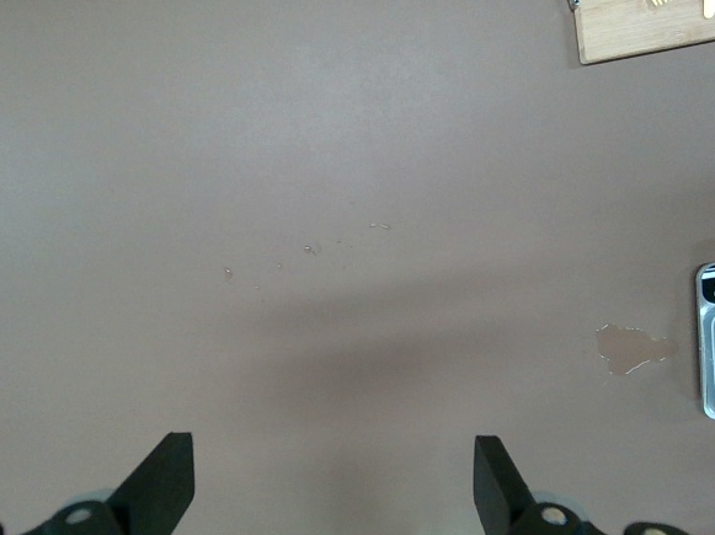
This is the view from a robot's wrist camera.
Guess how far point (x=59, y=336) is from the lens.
61.1 centimeters
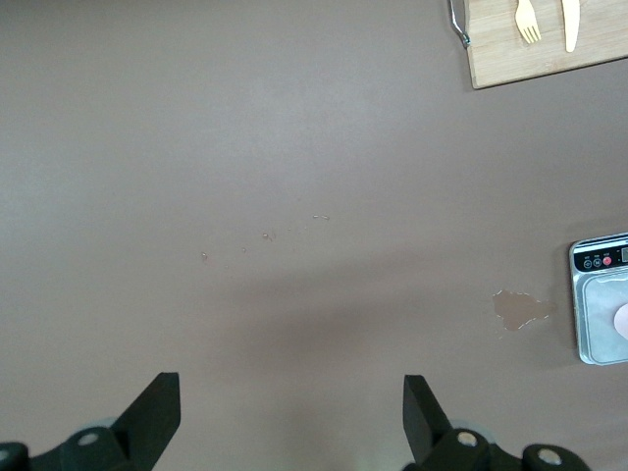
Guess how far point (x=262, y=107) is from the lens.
56.3 centimeters
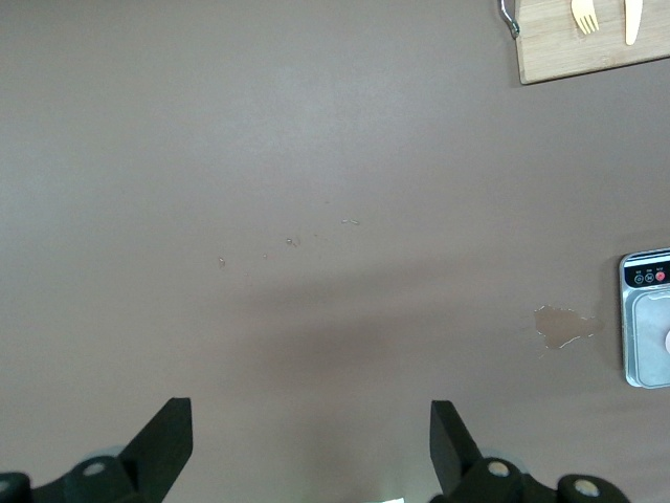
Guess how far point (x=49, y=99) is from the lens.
54.9 centimeters
